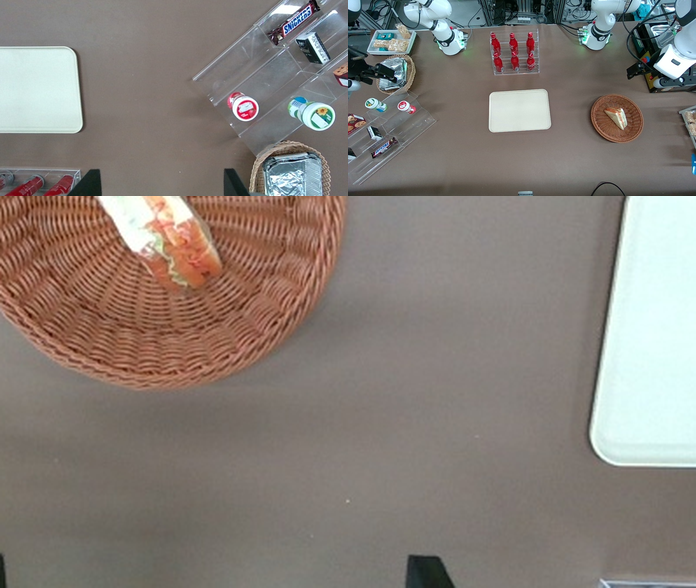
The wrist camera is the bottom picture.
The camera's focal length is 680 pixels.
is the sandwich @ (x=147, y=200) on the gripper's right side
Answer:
no
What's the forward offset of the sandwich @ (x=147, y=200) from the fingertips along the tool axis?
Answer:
roughly 31.7 centimeters
